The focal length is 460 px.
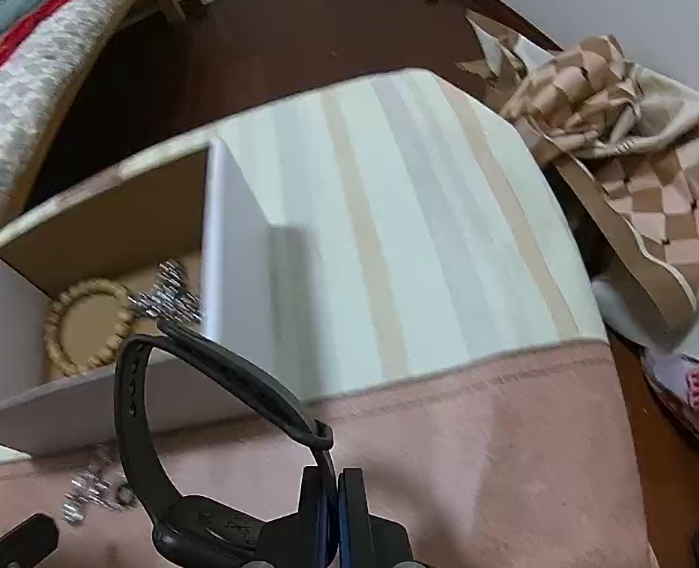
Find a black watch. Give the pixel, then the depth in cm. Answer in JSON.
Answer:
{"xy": [192, 453], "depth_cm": 20.1}

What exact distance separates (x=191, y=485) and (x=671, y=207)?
61.7 cm

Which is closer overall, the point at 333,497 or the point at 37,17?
the point at 333,497

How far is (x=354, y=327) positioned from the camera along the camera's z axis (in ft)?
0.724

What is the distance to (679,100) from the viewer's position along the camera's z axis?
1.621 feet

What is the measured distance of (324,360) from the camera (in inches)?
8.44

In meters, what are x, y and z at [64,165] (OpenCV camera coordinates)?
(-0.924, -0.433, 1.290)

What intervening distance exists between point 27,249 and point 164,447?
0.517 feet

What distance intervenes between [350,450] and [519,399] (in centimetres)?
7.7

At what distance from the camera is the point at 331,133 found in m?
0.305

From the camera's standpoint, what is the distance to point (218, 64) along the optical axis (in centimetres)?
139.8

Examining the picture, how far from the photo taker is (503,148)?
0.270 metres

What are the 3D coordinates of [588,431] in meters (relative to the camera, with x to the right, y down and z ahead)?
(0.103, 0.059, 0.171)

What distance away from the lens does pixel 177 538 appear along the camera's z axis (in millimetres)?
87

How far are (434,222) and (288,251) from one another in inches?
3.20

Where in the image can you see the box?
(109, 394)

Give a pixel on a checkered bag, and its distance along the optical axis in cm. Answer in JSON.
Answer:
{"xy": [648, 169], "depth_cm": 53.5}

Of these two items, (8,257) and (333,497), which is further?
(8,257)

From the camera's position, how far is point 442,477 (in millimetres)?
173

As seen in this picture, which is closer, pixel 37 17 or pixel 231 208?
pixel 231 208
